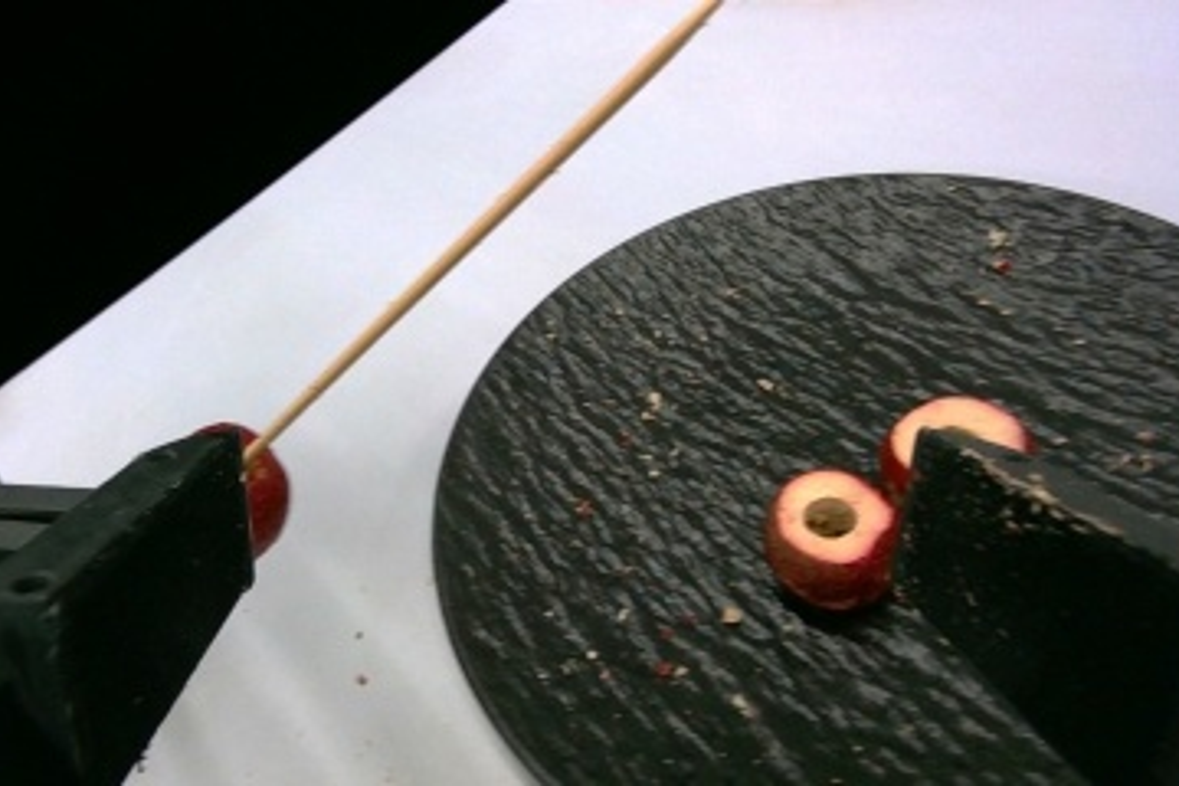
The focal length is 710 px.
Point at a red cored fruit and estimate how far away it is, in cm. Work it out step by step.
Location: (826, 532)
Opposite edges: (819, 608), (840, 472)
Apparent span = √((840 − 819)² + (608 − 472)²) = 138 px
Physical span ≈ 3.1 cm
Distance from the camera = focal length × physical span ÷ apparent span = 710 × 3.1 ÷ 138 = 15.9 cm
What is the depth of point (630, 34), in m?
0.416
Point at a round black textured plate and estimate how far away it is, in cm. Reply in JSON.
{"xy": [718, 368], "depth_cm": 21.8}
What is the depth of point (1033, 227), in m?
0.195
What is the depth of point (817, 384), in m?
0.202
